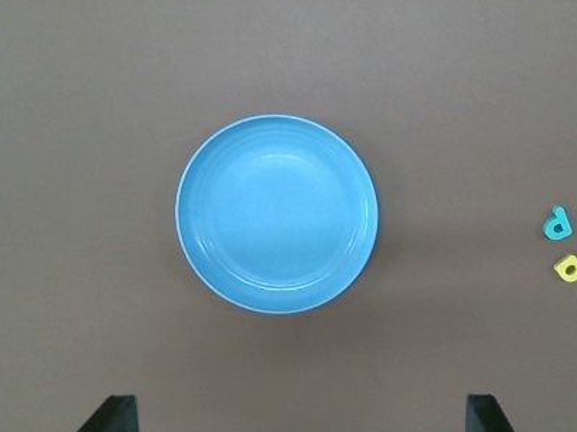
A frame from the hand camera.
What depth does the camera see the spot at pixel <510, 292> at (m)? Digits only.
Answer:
0.560
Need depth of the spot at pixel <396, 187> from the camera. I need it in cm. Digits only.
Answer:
55.4
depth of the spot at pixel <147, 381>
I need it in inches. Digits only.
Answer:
24.3
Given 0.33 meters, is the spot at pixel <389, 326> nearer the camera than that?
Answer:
no
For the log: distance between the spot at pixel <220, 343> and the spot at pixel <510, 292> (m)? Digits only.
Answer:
0.308
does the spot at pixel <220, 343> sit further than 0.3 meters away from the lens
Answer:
yes
